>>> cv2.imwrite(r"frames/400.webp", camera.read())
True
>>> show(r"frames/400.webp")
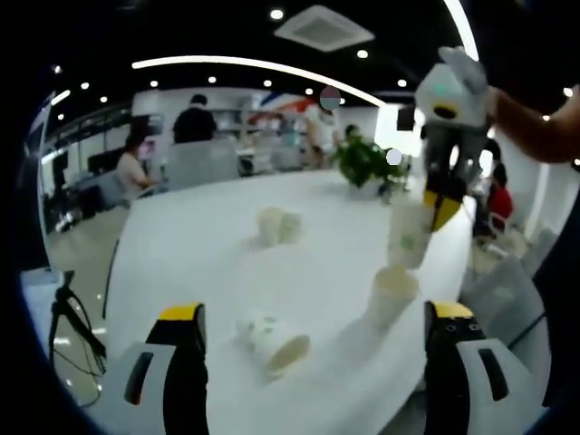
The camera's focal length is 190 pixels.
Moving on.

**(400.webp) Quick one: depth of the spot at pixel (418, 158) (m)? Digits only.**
4.697

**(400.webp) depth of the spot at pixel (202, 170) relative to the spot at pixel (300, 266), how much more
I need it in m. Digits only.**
0.563

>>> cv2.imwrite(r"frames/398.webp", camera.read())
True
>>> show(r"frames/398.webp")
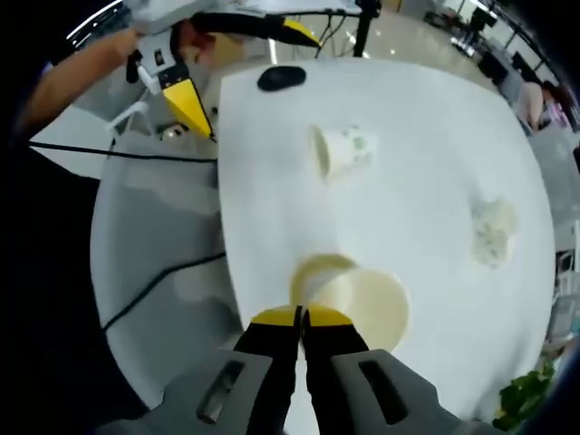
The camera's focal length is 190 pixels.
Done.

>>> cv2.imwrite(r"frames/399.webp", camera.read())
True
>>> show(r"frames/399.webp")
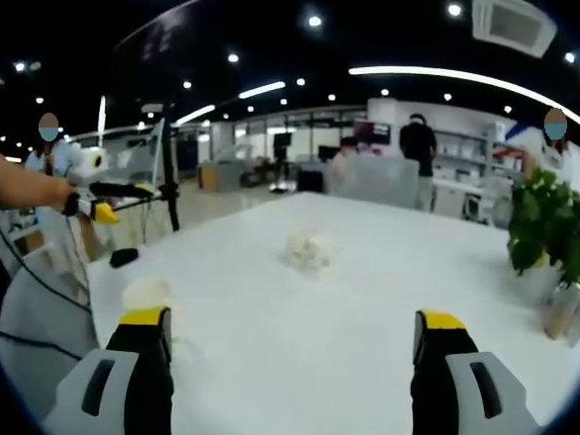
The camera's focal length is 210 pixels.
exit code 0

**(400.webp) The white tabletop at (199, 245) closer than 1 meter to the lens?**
yes

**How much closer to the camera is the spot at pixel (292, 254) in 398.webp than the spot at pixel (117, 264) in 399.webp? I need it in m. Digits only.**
0.160

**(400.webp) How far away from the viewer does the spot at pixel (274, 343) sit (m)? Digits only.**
0.187

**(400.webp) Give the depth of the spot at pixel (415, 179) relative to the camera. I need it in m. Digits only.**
1.719

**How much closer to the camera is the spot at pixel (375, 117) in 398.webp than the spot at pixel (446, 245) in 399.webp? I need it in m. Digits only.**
0.249

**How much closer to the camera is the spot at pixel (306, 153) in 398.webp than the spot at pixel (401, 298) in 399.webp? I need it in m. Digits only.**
0.061

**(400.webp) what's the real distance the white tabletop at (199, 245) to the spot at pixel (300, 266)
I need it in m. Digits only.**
0.278

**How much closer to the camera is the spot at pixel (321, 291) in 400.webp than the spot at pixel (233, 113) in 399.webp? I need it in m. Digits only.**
5.057

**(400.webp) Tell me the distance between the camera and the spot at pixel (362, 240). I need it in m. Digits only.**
0.553

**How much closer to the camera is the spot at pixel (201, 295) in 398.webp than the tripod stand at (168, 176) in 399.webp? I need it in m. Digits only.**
0.487

